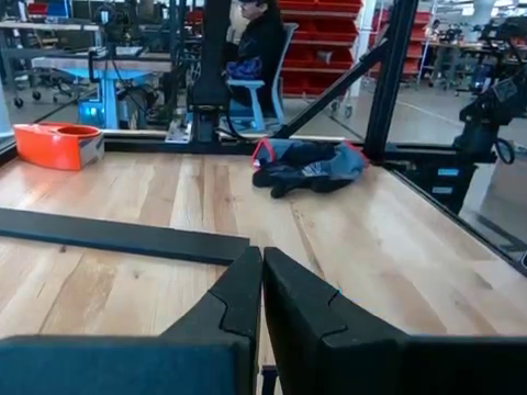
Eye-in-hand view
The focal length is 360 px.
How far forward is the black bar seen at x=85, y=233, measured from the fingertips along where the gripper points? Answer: 12 in
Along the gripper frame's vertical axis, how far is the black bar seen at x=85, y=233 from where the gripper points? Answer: down by 5 in
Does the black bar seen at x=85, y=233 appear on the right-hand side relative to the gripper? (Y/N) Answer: N
